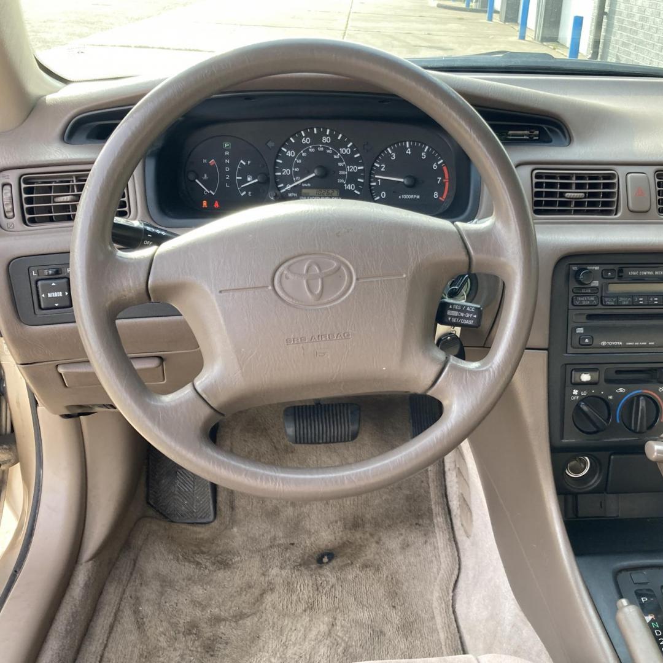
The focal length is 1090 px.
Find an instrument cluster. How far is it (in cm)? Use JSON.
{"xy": [311, 166], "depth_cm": 118.2}
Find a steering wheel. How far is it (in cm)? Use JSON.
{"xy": [304, 286], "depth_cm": 93.3}
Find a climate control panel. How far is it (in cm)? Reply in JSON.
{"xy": [637, 402], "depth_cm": 120.0}
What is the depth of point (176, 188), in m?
1.194
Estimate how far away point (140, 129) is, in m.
0.899
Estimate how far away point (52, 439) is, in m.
1.387
